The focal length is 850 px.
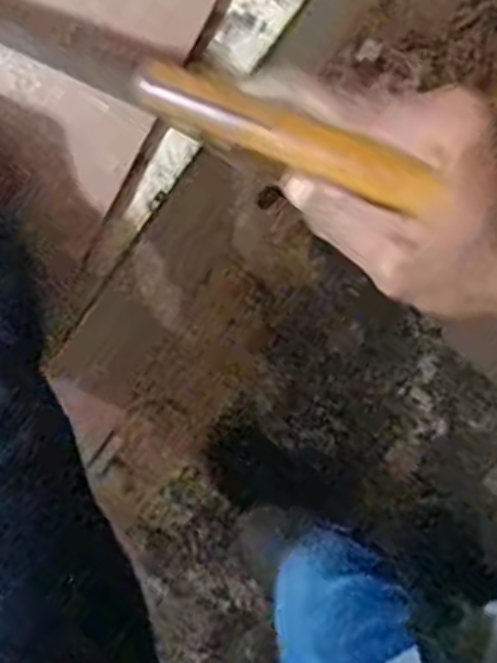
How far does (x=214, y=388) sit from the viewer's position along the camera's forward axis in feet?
4.076

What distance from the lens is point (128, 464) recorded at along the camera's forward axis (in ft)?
3.948

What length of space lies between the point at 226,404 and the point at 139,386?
131 mm

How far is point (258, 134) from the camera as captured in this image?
0.331 meters

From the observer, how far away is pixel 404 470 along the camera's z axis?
1262 mm

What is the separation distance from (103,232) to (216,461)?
86.2cm

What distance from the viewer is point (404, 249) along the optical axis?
31.8 cm

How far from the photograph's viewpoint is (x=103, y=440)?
1.192m

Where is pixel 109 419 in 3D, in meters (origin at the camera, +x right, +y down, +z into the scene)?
(-0.198, 0.121, 1.193)

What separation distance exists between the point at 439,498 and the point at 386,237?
99.3 cm

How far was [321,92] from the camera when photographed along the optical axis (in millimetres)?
320

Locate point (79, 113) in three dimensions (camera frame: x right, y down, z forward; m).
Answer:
(-0.085, -0.110, 0.411)

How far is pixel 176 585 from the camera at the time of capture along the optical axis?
1.216m

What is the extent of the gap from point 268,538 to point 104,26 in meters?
0.953

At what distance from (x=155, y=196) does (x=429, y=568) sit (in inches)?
37.57

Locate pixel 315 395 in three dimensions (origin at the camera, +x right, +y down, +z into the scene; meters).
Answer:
(0.092, 0.088, 1.261)

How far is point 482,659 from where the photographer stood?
1.821 feet
